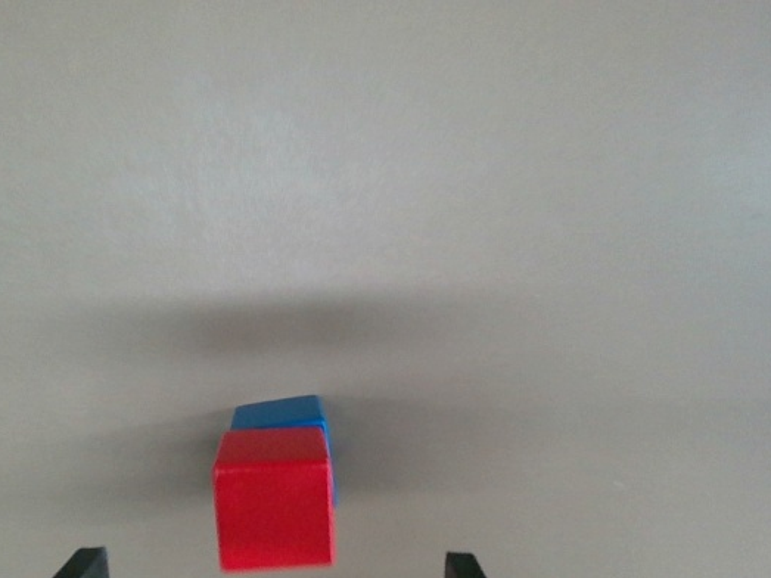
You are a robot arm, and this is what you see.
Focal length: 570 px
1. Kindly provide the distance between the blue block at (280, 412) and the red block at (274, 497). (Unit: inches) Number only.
3.0
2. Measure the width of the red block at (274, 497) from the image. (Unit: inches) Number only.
1.9
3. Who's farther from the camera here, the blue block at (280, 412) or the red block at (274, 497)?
blue block
